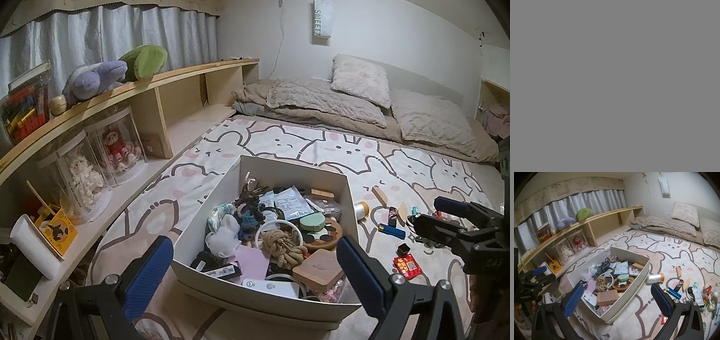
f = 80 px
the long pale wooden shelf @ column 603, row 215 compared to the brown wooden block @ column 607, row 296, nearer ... The brown wooden block.
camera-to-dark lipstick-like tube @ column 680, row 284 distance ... 28.2 cm.
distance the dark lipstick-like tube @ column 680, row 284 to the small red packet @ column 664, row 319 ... 18.7 cm.
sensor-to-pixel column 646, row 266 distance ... 31.3 cm.
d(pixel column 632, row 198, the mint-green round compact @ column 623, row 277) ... 145.4 cm.
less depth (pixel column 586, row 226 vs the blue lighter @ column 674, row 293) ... The blue lighter @ column 674, row 293.
